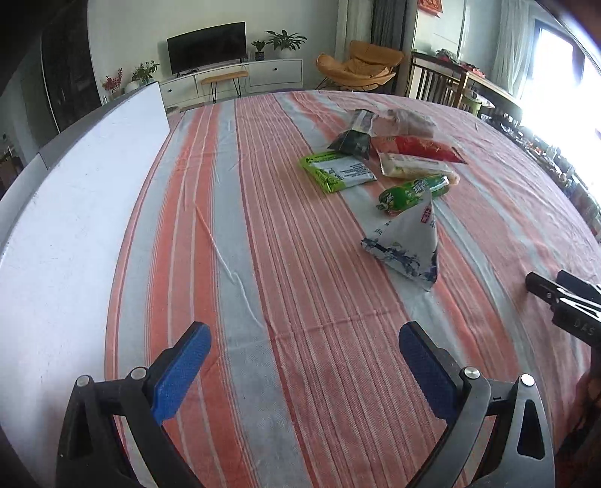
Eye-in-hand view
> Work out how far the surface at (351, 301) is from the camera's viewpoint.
Approx. 13.6 centimeters
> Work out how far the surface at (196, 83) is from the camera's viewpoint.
Approx. 176.6 centimeters
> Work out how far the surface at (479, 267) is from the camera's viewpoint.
Approx. 15.1 centimeters
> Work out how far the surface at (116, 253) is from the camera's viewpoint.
Approx. 14.8 centimeters
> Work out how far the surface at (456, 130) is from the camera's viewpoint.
Approx. 35.8 centimeters
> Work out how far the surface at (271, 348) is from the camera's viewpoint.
Approx. 11.9 centimeters
